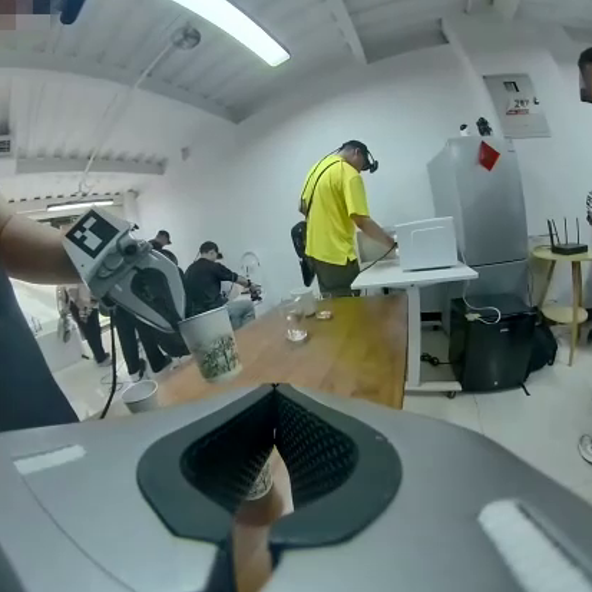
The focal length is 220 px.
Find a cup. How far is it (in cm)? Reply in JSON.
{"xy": [207, 333], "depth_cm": 25.5}
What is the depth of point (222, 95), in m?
2.09
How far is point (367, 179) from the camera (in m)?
1.88
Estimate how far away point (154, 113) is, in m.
2.04
